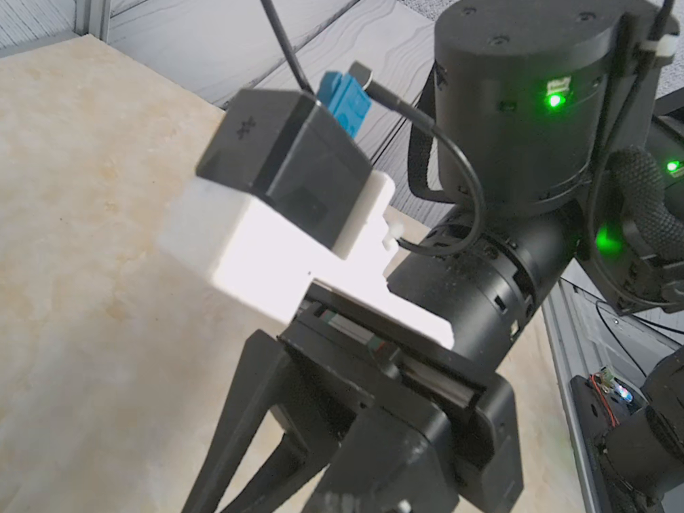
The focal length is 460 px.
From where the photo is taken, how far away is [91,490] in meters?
0.249

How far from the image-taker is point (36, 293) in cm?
31.2

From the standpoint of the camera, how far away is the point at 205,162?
11.9 cm

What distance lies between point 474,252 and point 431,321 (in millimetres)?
40

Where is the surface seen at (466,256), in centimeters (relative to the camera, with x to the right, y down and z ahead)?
(4.8, 0.0, 17.7)

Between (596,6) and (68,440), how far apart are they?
31.9 centimetres

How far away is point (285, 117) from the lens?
0.107m

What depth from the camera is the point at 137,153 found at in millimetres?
464

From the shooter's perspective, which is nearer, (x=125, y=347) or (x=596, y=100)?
(x=596, y=100)

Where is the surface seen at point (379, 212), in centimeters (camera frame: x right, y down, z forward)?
(1.0, -1.1, 12.7)

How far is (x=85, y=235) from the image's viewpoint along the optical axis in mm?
364

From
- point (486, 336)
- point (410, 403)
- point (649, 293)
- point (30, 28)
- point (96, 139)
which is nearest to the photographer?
point (410, 403)

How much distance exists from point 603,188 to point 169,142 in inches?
17.57

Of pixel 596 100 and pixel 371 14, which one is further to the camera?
pixel 371 14

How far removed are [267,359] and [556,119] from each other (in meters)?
0.125

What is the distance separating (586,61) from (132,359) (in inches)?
11.93

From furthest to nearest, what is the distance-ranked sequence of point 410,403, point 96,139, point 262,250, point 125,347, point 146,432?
point 96,139
point 125,347
point 146,432
point 410,403
point 262,250

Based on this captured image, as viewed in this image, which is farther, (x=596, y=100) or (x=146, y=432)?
(x=146, y=432)

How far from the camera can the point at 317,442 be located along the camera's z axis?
0.582 ft

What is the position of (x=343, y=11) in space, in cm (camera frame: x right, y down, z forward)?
(0.1, -29.5, 58.3)

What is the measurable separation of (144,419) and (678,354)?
0.424m

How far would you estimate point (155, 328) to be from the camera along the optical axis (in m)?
0.335

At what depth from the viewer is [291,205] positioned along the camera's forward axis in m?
0.110
